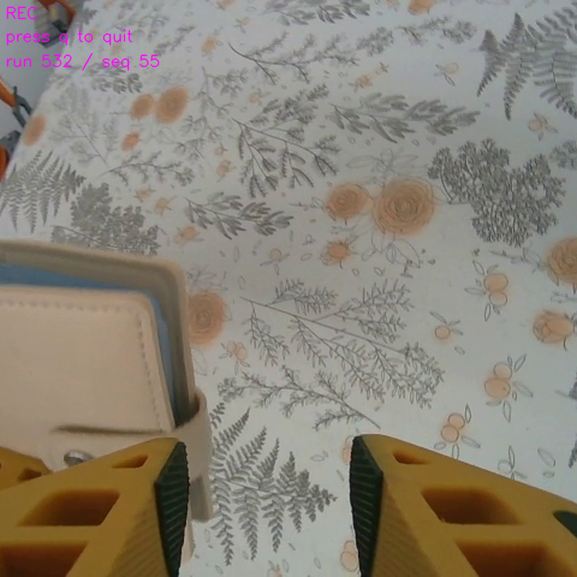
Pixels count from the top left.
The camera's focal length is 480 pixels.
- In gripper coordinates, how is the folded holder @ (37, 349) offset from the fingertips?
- Left: 58mm / up: 6mm / forward: 30mm
